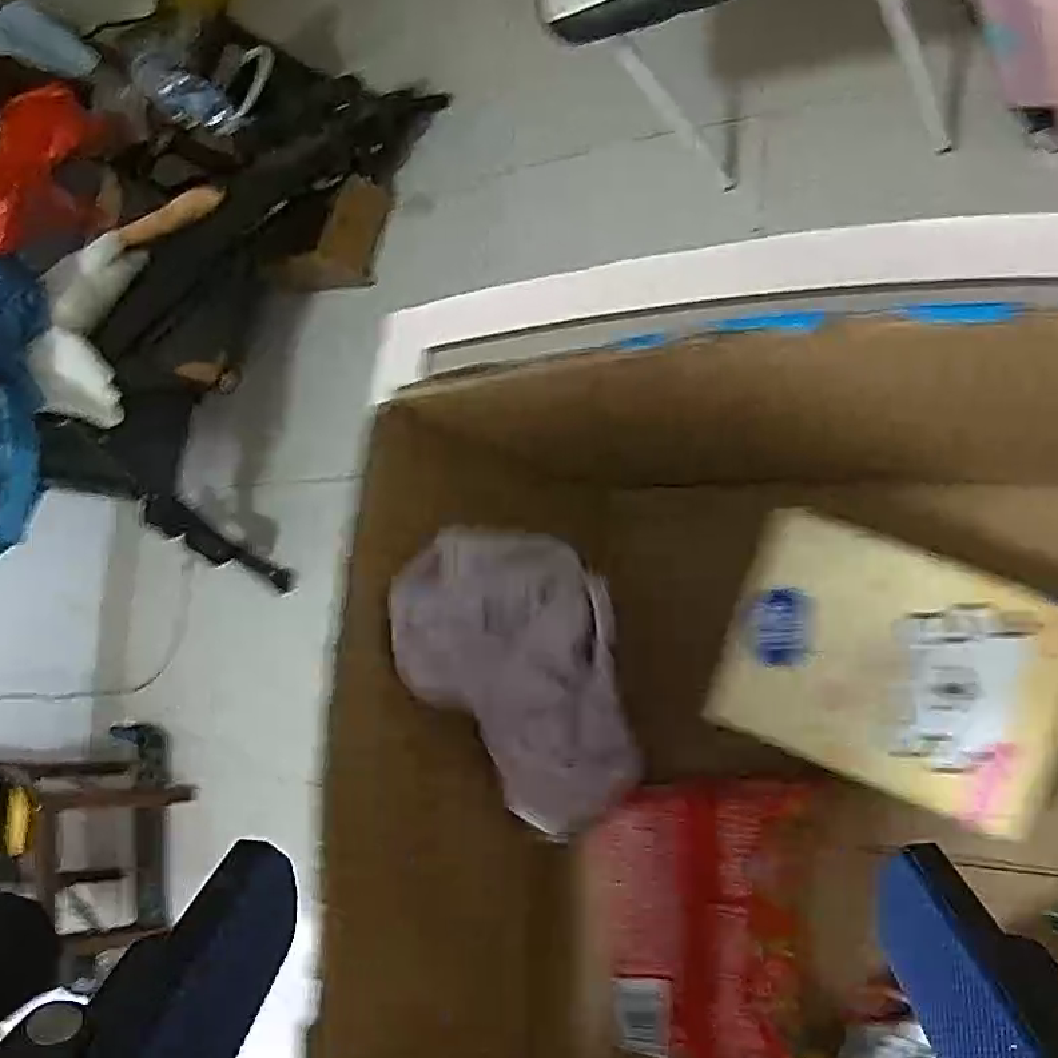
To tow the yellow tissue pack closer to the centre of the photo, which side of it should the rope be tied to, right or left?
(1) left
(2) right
1
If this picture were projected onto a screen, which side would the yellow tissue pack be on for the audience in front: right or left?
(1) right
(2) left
1
